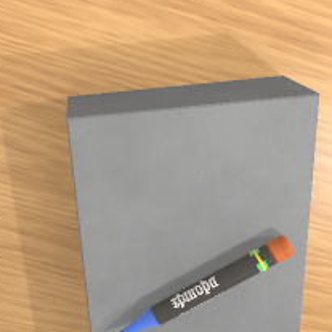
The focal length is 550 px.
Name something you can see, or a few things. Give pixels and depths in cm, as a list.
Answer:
- pen (212,286): 25.5 cm
- box (190,220): 25.3 cm

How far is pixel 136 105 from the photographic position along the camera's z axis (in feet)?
0.81

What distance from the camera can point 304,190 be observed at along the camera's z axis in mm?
257

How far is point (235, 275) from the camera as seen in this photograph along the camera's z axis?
25.4 centimetres

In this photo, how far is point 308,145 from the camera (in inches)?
9.86

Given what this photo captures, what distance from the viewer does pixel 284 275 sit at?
270mm
